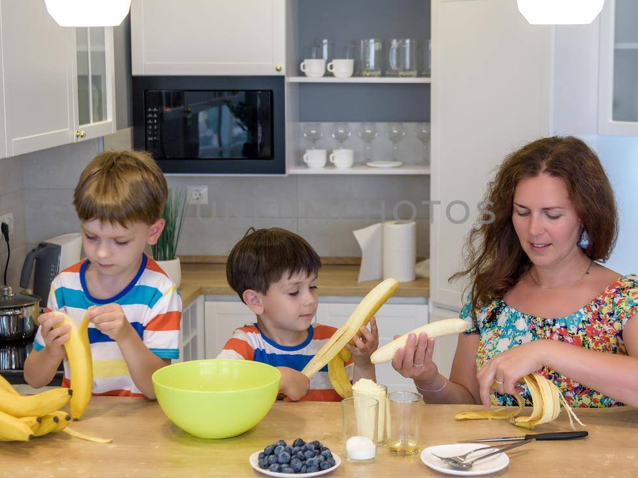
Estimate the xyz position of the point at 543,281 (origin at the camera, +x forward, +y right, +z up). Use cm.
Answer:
(205, 47, -9)

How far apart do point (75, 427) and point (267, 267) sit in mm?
531

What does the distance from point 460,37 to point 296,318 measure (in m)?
1.87

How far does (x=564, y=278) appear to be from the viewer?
6.64 feet

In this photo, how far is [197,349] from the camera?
391cm

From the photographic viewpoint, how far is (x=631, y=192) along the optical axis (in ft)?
11.9

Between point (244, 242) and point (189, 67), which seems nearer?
point (244, 242)

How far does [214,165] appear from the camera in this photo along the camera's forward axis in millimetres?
4040

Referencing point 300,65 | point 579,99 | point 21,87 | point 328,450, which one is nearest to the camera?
point 328,450

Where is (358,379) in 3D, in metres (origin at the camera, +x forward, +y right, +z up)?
(1.98, 0.08, -0.29)

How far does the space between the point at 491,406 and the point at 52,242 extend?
217 centimetres

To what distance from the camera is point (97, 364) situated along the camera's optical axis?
6.86 feet

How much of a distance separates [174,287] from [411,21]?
2.46 metres

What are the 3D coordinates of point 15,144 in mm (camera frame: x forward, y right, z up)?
(2818, -871, 271)

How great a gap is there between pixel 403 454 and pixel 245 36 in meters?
2.63

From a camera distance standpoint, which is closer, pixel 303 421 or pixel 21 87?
pixel 303 421

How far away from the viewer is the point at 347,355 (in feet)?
6.70

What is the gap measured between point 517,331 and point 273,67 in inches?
86.4

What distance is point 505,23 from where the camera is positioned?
346cm

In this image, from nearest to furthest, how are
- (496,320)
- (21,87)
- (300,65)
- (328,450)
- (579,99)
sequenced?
1. (328,450)
2. (496,320)
3. (21,87)
4. (579,99)
5. (300,65)

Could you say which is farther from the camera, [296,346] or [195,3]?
[195,3]

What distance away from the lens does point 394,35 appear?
4.25 meters

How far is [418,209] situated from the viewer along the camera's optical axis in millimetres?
4348
